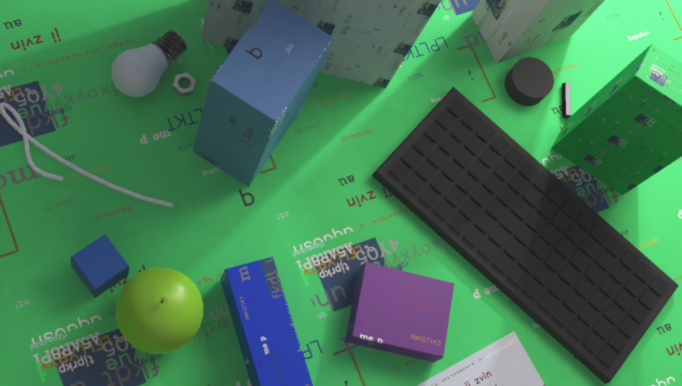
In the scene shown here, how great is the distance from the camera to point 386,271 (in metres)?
0.944

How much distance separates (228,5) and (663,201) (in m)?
0.492

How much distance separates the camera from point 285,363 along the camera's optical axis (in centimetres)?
88.6

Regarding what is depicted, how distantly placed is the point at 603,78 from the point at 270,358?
48.2 cm

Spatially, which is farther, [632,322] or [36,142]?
[632,322]

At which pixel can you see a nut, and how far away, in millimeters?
(186, 79), 986 millimeters

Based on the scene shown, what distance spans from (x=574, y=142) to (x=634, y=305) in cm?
17.0

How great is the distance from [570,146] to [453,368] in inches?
10.10

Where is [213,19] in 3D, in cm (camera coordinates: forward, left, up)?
(96.4, 12.0, 16.3)

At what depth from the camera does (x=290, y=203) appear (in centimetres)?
97.5

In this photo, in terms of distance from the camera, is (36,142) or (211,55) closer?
(36,142)

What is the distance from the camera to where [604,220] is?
1.028 metres

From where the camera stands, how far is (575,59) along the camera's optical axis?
3.602 feet

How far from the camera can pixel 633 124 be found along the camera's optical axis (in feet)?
3.111

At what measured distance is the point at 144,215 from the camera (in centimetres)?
94.0

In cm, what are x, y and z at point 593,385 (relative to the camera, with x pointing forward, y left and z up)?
(98.5, -24.2, -18.5)

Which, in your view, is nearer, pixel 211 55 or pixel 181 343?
pixel 181 343

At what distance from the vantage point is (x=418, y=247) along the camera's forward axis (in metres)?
0.990
